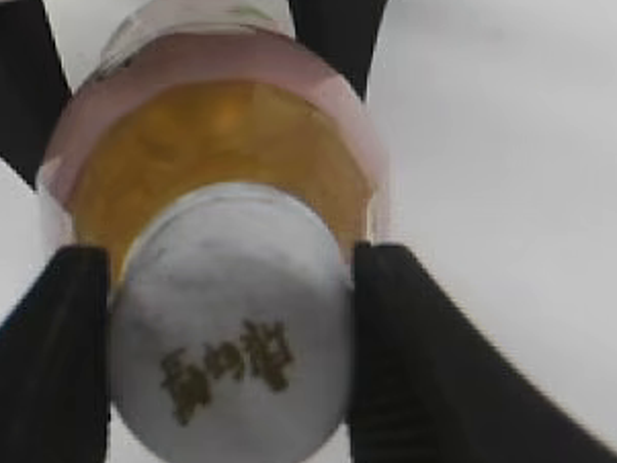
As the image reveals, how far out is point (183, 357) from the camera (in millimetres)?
106

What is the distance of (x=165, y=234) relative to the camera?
0.11 metres

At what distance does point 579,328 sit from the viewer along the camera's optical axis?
36.7cm

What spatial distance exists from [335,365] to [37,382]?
0.107ft

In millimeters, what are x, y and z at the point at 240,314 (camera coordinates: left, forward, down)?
(7, 105, 8)

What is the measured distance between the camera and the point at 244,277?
0.342 ft

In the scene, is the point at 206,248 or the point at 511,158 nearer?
the point at 206,248

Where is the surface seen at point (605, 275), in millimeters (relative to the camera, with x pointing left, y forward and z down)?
(-105, 372, 15)

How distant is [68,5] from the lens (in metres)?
0.33

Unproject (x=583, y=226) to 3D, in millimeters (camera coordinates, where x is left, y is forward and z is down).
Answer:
(-98, 370, -2)

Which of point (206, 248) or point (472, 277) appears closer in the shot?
point (206, 248)

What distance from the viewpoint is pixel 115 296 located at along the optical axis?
11.0 centimetres

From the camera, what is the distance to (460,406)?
8.7cm

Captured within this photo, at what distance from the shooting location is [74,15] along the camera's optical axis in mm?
327

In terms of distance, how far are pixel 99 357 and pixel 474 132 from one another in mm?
272

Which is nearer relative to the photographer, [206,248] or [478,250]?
[206,248]

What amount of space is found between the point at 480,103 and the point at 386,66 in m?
0.04

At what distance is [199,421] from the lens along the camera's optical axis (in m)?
0.11

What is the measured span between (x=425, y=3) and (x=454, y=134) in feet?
0.16
